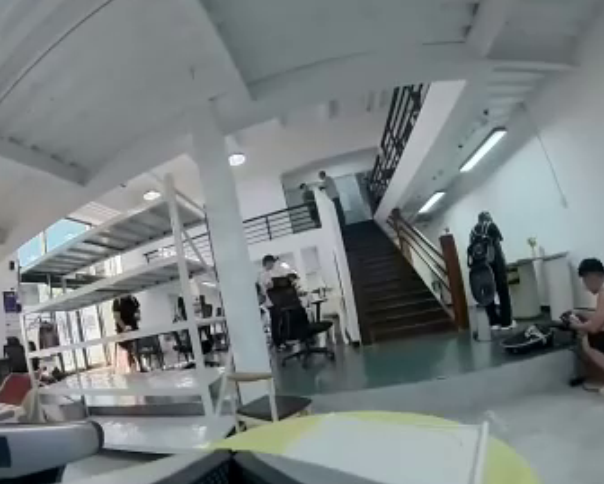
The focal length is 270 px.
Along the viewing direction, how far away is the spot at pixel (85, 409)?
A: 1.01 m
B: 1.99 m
B
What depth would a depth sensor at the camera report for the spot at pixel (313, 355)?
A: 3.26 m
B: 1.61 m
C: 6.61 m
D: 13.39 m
A
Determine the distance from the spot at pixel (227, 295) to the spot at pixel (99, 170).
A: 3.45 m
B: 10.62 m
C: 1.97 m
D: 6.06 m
C
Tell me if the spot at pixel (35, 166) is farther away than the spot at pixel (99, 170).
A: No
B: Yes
A
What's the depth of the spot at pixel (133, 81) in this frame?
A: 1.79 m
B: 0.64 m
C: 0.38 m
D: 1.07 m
A
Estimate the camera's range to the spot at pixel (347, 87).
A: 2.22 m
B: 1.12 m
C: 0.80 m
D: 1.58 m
A
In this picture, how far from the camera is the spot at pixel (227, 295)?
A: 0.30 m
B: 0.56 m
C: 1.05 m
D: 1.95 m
D
